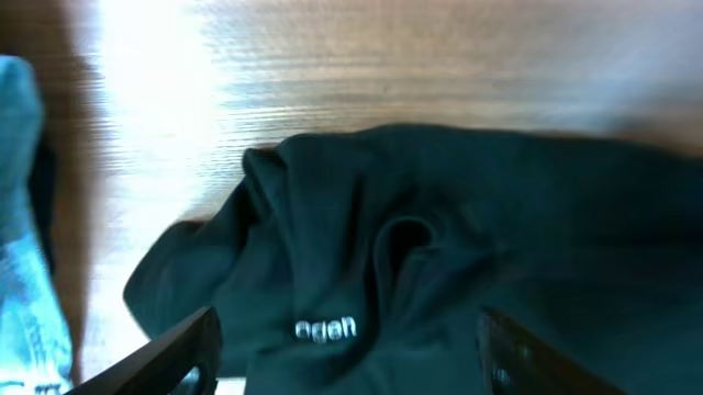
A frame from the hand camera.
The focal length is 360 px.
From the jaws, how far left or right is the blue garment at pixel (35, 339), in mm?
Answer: Approximately 206 mm left.
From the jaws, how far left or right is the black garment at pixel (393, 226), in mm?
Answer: Approximately 22 mm right.
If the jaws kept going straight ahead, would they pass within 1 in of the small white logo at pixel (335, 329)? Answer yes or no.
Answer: no
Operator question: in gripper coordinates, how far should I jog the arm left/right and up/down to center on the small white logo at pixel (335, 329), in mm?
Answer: It's 7 mm left and 62 mm down.
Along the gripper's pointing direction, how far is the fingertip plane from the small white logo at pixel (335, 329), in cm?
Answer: 5.7 cm or so.
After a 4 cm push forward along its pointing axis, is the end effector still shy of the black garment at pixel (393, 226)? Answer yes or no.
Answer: yes
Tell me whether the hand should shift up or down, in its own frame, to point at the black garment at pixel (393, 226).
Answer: Shift down.
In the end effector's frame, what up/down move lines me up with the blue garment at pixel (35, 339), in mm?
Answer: Move 112 mm down.
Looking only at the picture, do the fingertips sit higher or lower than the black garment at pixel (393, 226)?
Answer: In the picture, the fingertips appear lower than the black garment at pixel (393, 226).
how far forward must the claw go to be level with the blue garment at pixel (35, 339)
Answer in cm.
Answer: About 9.5 cm, forward only.
